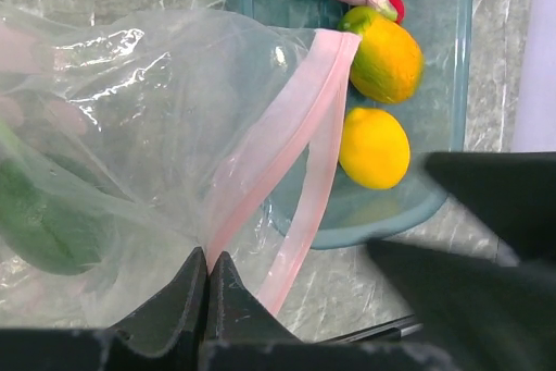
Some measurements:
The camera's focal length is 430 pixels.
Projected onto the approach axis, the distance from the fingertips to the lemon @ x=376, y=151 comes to 21.8 centimetres.
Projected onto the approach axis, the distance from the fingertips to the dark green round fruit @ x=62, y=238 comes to 9.0 centimetres.
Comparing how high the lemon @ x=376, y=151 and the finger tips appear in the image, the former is higher.
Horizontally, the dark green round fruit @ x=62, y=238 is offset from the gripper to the left.
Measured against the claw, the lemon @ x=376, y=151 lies right.
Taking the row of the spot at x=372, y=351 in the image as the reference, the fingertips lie above it.
